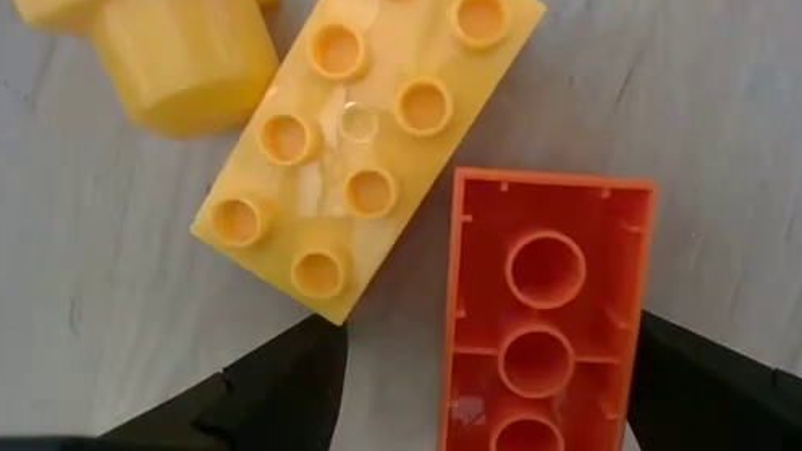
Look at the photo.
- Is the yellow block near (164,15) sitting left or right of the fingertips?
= left
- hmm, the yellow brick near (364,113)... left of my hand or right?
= left
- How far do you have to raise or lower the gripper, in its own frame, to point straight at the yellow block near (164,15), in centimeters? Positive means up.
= 5.9
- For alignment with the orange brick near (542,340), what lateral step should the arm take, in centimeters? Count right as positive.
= 1.0
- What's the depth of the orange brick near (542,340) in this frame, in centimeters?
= 8.8
